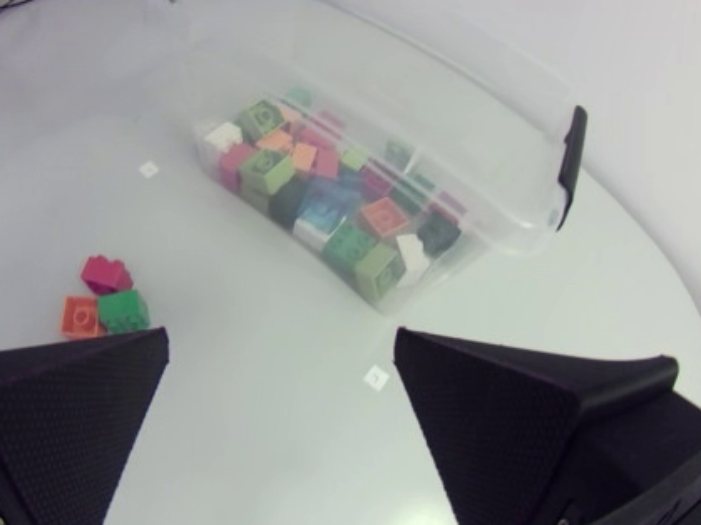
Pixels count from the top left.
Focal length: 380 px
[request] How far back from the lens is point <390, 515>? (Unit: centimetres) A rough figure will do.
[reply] Its depth is about 23 centimetres.
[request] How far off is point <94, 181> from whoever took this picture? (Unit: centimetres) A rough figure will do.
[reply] I'd say 30 centimetres.
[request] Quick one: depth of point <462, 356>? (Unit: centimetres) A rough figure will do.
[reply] It's roughly 8 centimetres from the lens.
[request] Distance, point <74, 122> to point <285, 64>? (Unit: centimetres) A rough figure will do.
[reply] Best guess: 34 centimetres.
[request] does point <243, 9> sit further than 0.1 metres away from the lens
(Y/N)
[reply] Y
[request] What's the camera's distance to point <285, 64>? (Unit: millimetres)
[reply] The camera is 162 millimetres from point <285, 64>.
